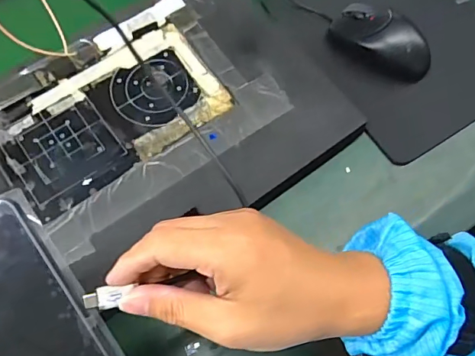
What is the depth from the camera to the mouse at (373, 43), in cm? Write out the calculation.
Opposite edges: (332, 19), (428, 71)
Physical size parallel to the image plane ~ 11.6 cm
Size in pixels = sqrt((428 - 332)**2 + (71 - 19)**2) = 109 px
Focal length ~ 450 px
Distance = focal length * physical size / size in pixels = 450 * 11.6 / 109 = 47.9 cm
